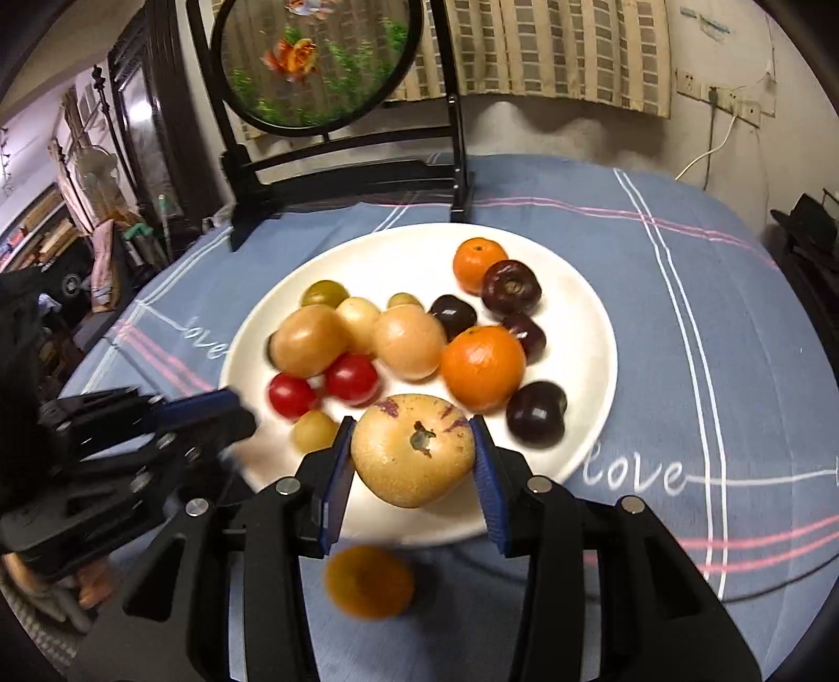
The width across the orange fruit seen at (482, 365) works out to 4.3 cm.
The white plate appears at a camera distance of 27.7 cm.
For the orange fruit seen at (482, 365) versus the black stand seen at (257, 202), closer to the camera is the orange fruit.
